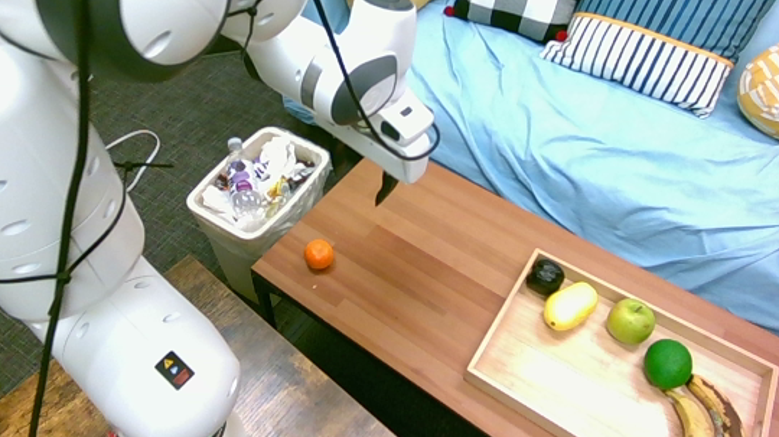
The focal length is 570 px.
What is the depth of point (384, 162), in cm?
84.5
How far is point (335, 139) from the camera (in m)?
0.919
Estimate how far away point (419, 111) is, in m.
0.794
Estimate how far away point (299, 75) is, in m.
0.686
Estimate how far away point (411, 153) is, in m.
0.789
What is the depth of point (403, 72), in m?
0.752
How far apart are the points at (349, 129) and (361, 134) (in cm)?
2.4
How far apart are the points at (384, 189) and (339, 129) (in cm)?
11.7
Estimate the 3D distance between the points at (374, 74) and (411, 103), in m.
0.142
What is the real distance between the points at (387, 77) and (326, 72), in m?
0.076
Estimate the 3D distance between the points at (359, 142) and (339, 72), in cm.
21.7
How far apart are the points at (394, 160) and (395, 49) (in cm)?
17.9
